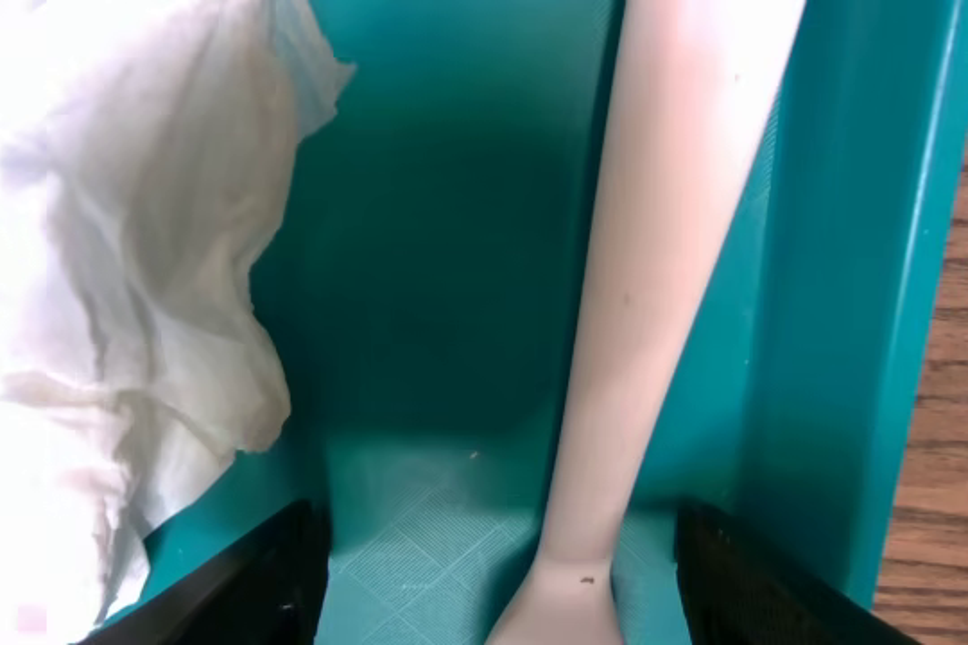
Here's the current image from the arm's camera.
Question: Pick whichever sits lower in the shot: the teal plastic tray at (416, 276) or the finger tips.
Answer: the finger tips

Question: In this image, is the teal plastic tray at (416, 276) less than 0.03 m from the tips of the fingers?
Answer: no

